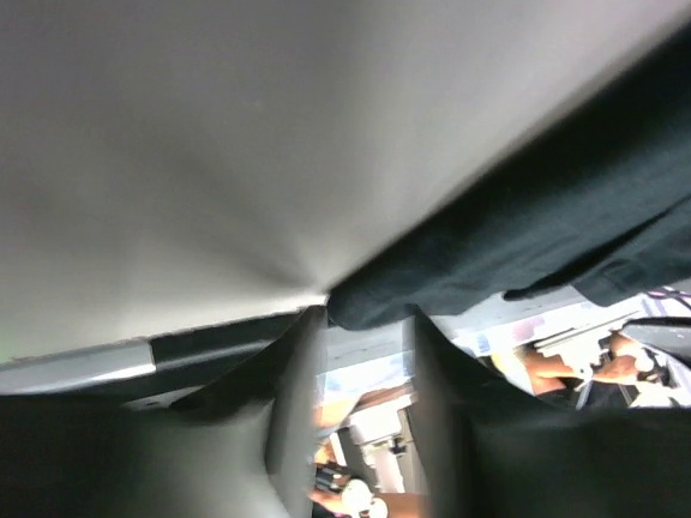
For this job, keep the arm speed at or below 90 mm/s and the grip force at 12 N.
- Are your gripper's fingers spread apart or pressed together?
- Spread apart
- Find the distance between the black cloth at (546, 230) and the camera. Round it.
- 4 inches.
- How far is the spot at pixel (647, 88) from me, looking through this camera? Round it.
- 3 inches.
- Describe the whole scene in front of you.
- A dark piece of fabric lies over a pale, smooth surface, with one corner close to the dark, blurry gripper fingers at the bottom. Past the surface's edge, a cluttered background shows what look like people's arms and hands.
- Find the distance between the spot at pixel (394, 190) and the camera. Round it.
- 4 inches.
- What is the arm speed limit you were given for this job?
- The arm speed limit is 90 mm/s.
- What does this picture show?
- It shows a close view of gripper fingers near the corner of a dark cloth at the edge of a light grey surface.
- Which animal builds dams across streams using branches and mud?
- The beaver
